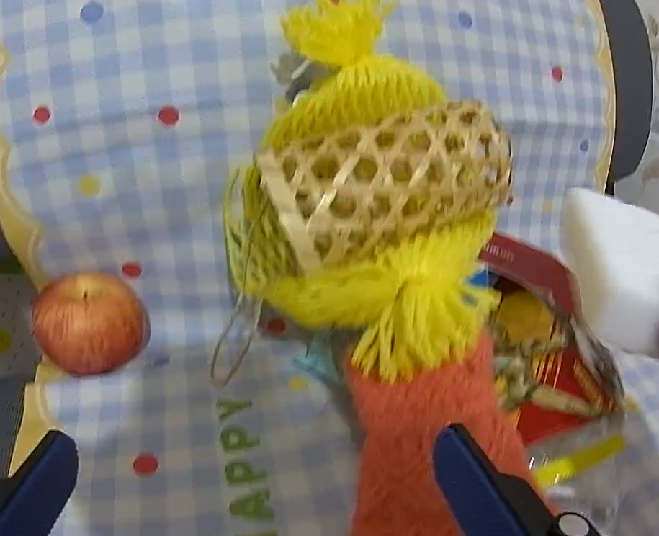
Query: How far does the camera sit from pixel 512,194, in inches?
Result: 16.1 inches.
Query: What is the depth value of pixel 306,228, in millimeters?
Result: 209 millimeters.
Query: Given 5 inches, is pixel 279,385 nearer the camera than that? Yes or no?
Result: No.
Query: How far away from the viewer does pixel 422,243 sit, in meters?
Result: 0.194 meters.
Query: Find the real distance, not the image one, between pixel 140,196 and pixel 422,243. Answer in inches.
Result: 7.4 inches.
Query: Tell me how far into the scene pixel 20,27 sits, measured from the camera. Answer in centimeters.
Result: 20.3 centimeters.
